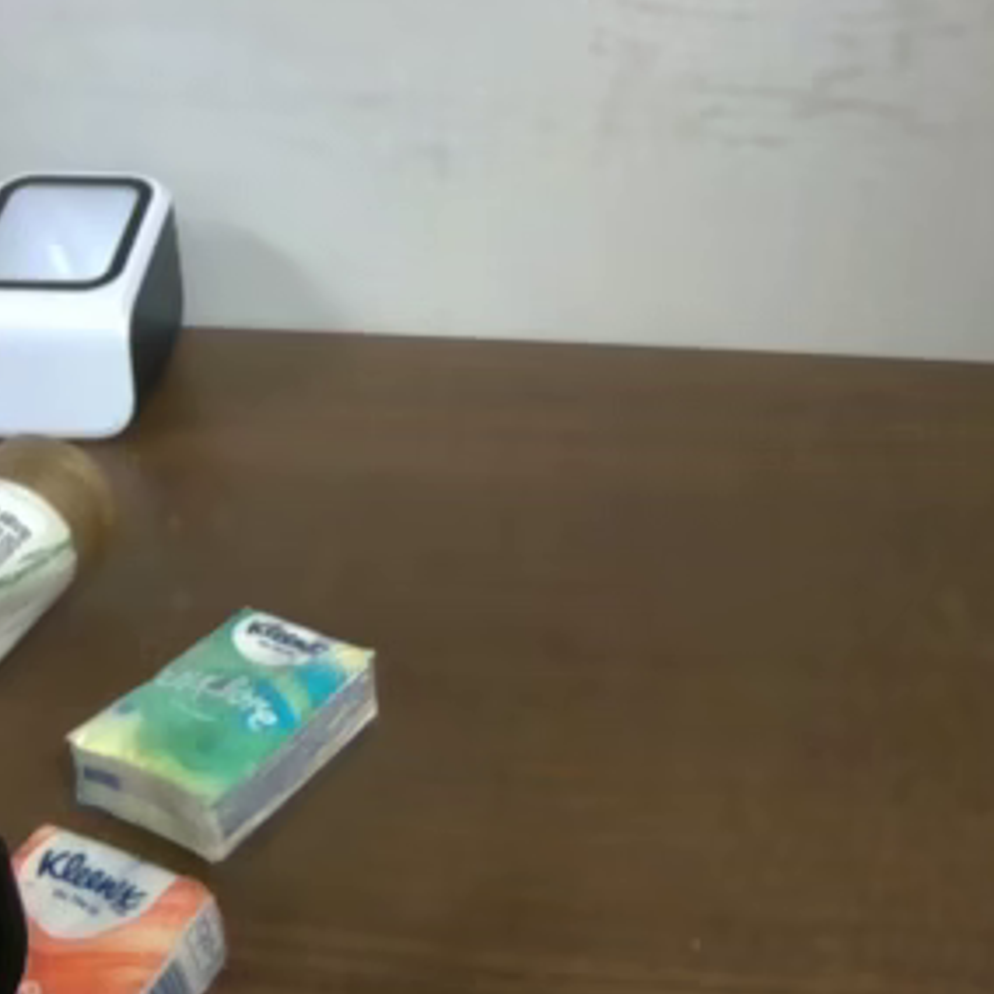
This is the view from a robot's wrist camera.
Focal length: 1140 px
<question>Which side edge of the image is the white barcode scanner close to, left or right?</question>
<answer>left</answer>
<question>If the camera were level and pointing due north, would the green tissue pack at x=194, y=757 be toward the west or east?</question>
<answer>west</answer>
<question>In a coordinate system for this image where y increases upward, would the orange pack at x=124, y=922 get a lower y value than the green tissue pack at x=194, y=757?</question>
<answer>yes</answer>
